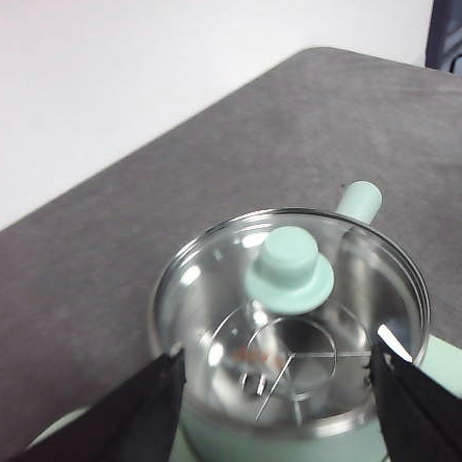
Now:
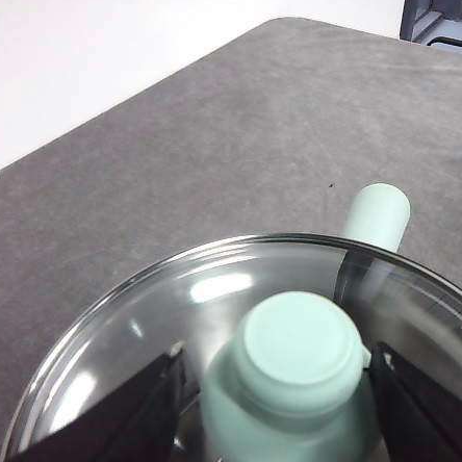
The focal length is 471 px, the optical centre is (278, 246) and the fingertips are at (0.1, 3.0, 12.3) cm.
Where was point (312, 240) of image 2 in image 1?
[310, 212]
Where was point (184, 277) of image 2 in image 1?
[240, 232]
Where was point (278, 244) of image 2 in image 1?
[290, 218]
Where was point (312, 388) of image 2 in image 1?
[294, 262]
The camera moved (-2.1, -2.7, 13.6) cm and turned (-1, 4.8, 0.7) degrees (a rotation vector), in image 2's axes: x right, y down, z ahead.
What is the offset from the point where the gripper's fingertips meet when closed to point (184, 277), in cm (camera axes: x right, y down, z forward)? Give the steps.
Match in image 1: (240, 232)
Lens distortion: small
With the camera's turn undone = (240, 232) rotated by (1, -4.8, -0.7) degrees = (200, 224)
Shift in y = 224 − 277 = -53 px
Pixels from centre = 224 − 246 = -22 px
Depth = (focal length × move down − pixels from centre × move ahead) / shift = (471 × (-2.7) − (-22) × 13.6) / (-53) = (-1271.7 − (-299.2)) / (-53) = -972.5 / (-53) = 18.3 cm
Right of the camera = (x − centre x) × depth / focal length = (184 − 278) × 18.3 / 471 = -3.7 cm
Down from the camera = (y − centre y) × depth / focal length = (277 − 246) × 18.3 / 471 = 1.2 cm
Offset = (right, down, depth) − fingertips = (-3.7, 1.2, 18.3) − (0.1, 3.0, 12.3) = (-3.8, -1.8, 6.0) cm
Would the fingertips close on that exact spot? no
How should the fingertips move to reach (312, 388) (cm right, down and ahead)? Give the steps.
Match in image 1: (294, 262)
Lens distortion: small
With the camera's turn undone = (294, 262) rotated by (1, -4.8, -0.7) degrees = (255, 254)
Shift in y = 254 − 388 = -134 px
Pixels from centre = 254 − 246 = 8 px
Depth = (focal length × move down − pixels from centre × move ahead) / shift = (471 × (-2.7) − 8 × 13.6) / (-134) = (-1271.7 − 108.8) / (-134) = -1380.5 / (-134) = 10.3 cm
Right of the camera = (x − centre x) × depth / focal length = (312 − 278) × 10.3 / 471 = 0.7 cm
Down from the camera = (y − centre y) × depth / focal length = (388 − 246) × 10.3 / 471 = 3.1 cm
Offset = (right, down, depth) − fingertips = (0.7, 3.1, 10.3) − (0.1, 3.0, 12.3) = (0.6, 0.1, -2.0) cm
Would the fingertips close on that exact spot? yes
